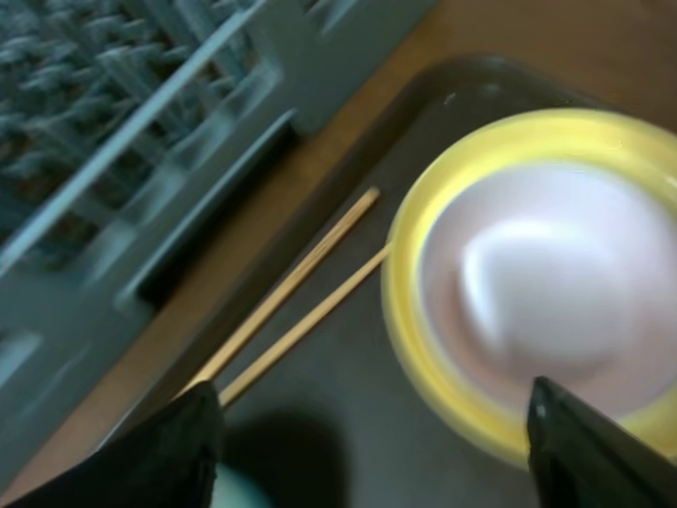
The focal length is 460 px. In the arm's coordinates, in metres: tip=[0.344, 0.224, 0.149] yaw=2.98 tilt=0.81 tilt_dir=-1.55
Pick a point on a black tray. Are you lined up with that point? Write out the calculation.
Black tray: pixel (339, 439)
Going straight down, the gripper lands at: (421, 424)
Offset right in the picture ≈ -0.043 m
Offset up in the picture ≈ -0.008 m
Picture right, in the arm's axes = (cos(yaw), sin(yaw)) = (cos(2.98), sin(2.98)) = (-0.987, 0.161)
Picture up, in the arm's axes = (-sin(yaw), cos(yaw)) = (-0.161, -0.987)
Move = offset right × picture right + offset up × picture up = -0.043 × (-0.987, 0.161) + (-0.008) × (-0.161, -0.987) = (0.044, 0.001) m
Target = tip + move = (0.344, 0.224) + (0.044, 0.001) = (0.388, 0.225) m
Distance to move = √(0.044² + 0.001²) = 0.044 m
Lined up (within 0.02 m)? 0.044 ≥ 0.02, so no
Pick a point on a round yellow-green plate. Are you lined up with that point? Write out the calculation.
Round yellow-green plate: pixel (600, 138)
Going straight down, the gripper lands at: (421, 424)
Offset right in the picture ≈ 0.106 m
Offset up in the picture ≈ 0.149 m
Picture right, in the arm's axes = (cos(yaw), sin(yaw)) = (cos(2.98), sin(2.98)) = (-0.987, 0.161)
Picture up, in the arm's axes = (-sin(yaw), cos(yaw)) = (-0.161, -0.987)
Move = offset right × picture right + offset up × picture up = 0.106 × (-0.987, 0.161) + 0.149 × (-0.161, -0.987) = (-0.129, -0.130) m
Target = tip + move = (0.344, 0.224) + (-0.129, -0.130) = (0.215, 0.094) m
Distance to move = √((-0.129)² + (-0.130)²) = 0.183 m
Lined up (within 0.02 m)? 0.183 ≥ 0.02, so no
